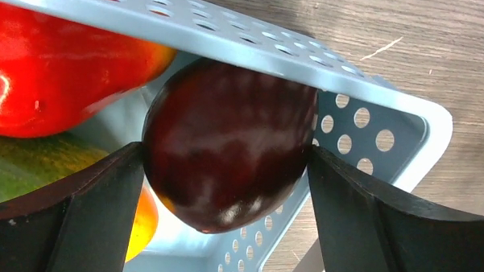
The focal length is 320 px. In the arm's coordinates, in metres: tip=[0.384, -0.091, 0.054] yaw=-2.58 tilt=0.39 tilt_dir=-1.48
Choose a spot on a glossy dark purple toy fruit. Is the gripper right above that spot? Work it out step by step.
Glossy dark purple toy fruit: at (227, 133)
Where the gripper would land: (224, 149)
Gap right in the picture: about -0.003 m
Gap up in the picture: about 0.027 m
Picture right, in the arm's axes = (cos(yaw), sin(yaw)) = (cos(-2.58), sin(-2.58)) = (-0.846, -0.533)
Picture up, in the arm's axes = (-sin(yaw), cos(yaw)) = (0.533, -0.846)
Move = gap right * picture right + gap up * picture up = -0.003 * (-0.846, -0.533) + 0.027 * (0.533, -0.846) = (0.017, -0.021) m
Goal = tip + move = (0.384, -0.091) + (0.017, -0.021) = (0.401, -0.112) m
Distance to move = sqrt(0.017^2 + (-0.021)^2) = 0.027 m
Lined up (within 0.02 m)? 0.027 >= 0.02, so no
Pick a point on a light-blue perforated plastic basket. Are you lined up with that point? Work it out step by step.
Light-blue perforated plastic basket: at (388, 132)
Where the gripper would land: (224, 149)
Gap right in the picture: about 0.060 m
Gap up in the picture: about 0.024 m
Picture right, in the arm's axes = (cos(yaw), sin(yaw)) = (cos(-2.58), sin(-2.58)) = (-0.846, -0.533)
Picture up, in the arm's axes = (-sin(yaw), cos(yaw)) = (0.533, -0.846)
Move = gap right * picture right + gap up * picture up = 0.060 * (-0.846, -0.533) + 0.024 * (0.533, -0.846) = (-0.038, -0.052) m
Goal = tip + move = (0.384, -0.091) + (-0.038, -0.052) = (0.346, -0.143) m
Distance to move = sqrt((-0.038)^2 + (-0.052)^2) = 0.064 m
Lined up (within 0.02 m)? 0.064 >= 0.02, so no
